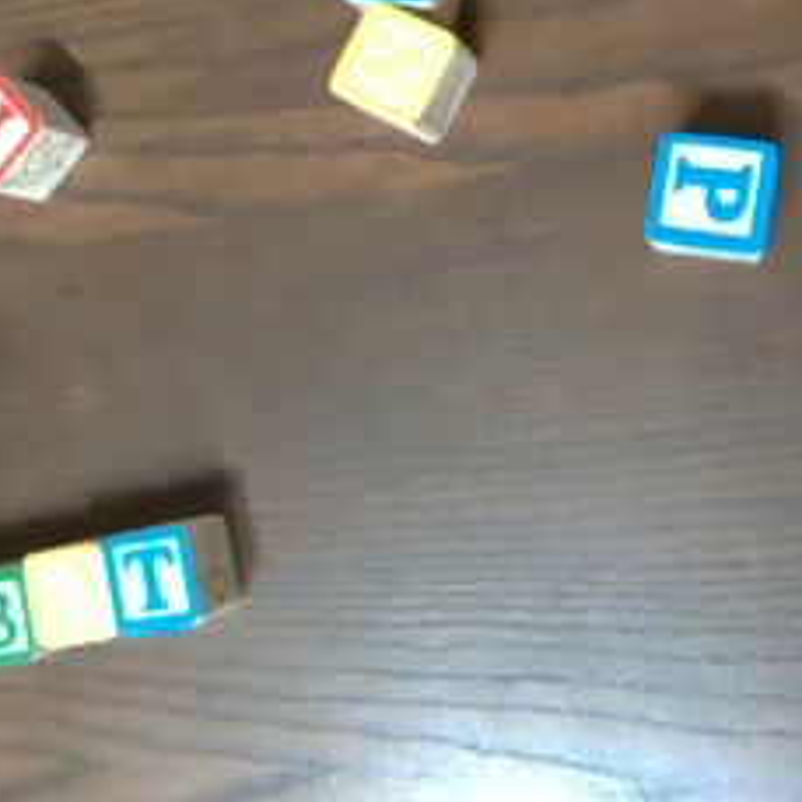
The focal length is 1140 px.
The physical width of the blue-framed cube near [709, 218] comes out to 0.030 m.
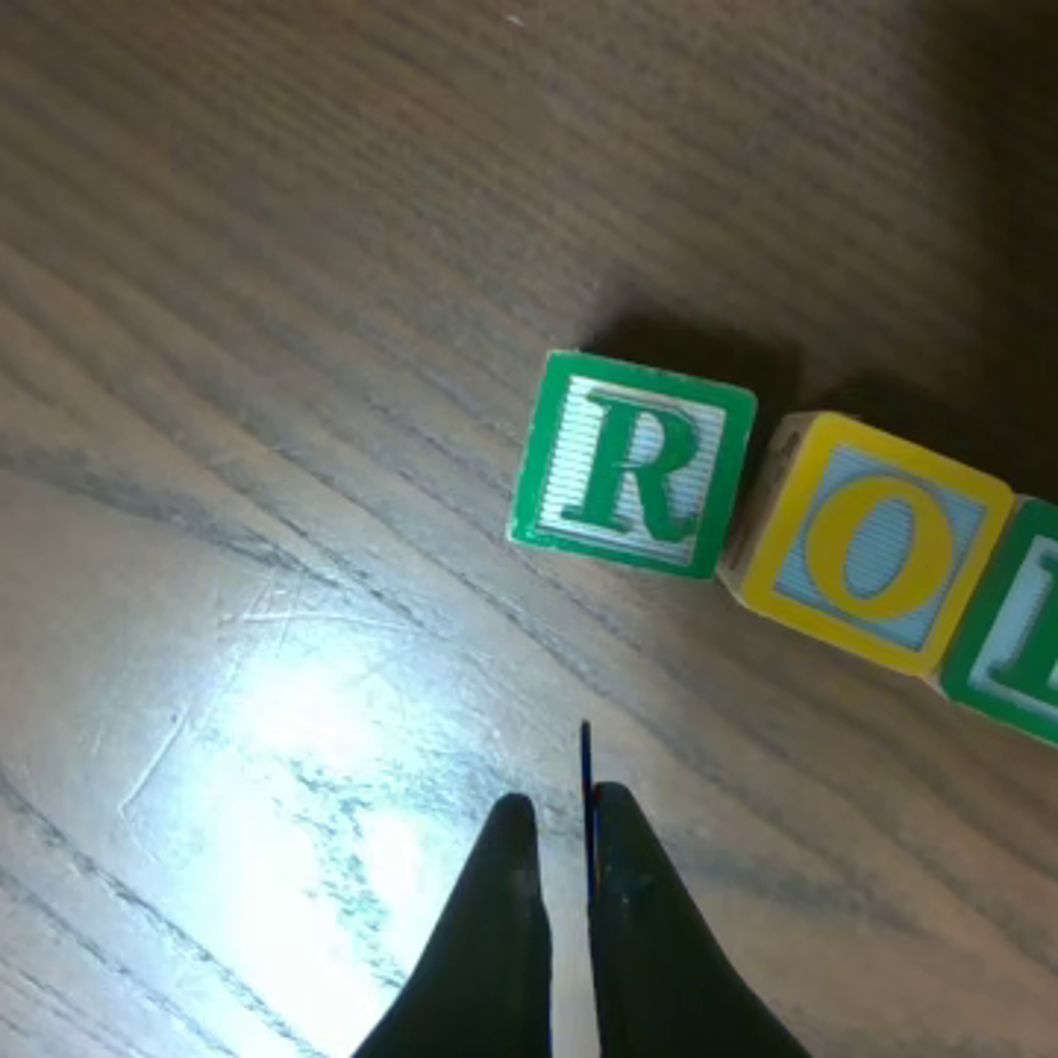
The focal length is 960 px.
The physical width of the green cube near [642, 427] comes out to 0.030 m.
